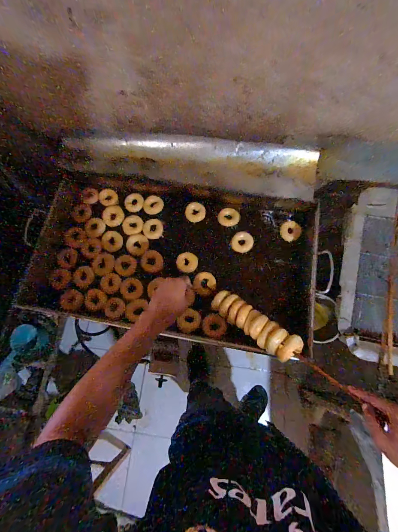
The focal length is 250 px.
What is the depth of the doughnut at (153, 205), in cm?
88.3
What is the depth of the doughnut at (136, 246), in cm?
87.1
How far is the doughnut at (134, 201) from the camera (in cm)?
88.5
